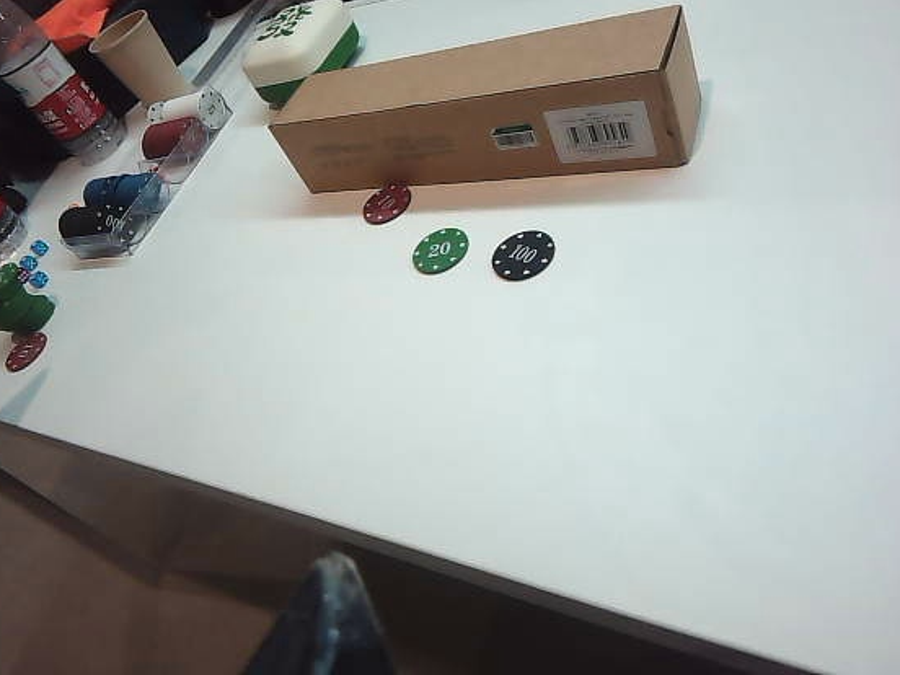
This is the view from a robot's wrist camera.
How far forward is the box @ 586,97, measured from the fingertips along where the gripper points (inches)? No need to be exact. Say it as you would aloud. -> Fourteen inches
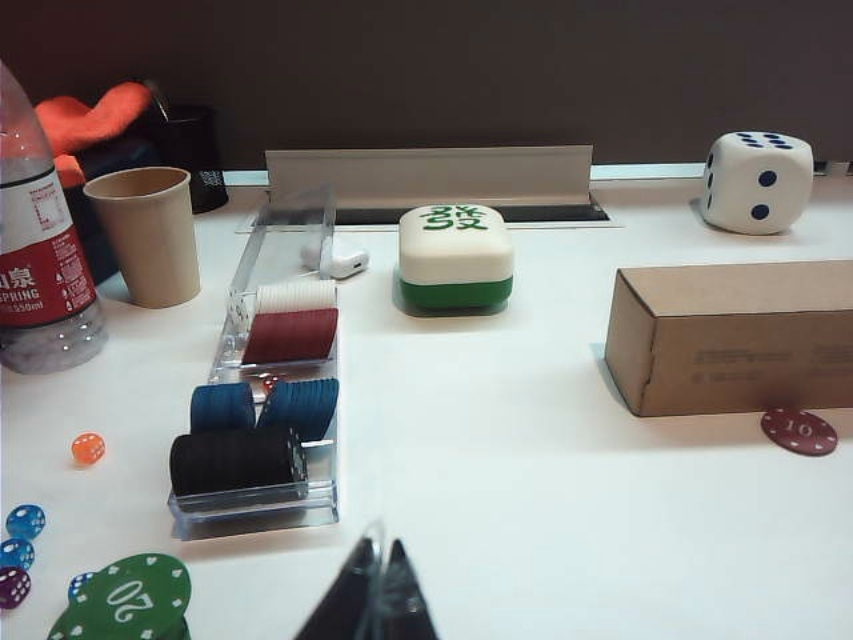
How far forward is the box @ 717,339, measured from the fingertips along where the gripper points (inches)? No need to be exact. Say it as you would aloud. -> Nine inches
